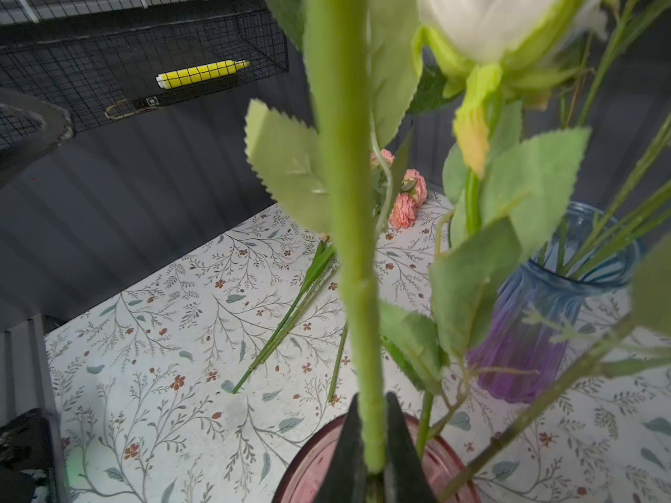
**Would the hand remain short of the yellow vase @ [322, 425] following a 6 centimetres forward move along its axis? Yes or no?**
No yellow vase in this image

**I want to know how far the blue-purple vase is from the camera. Roughly is fine. Spell it out.**
Twenty-seven centimetres

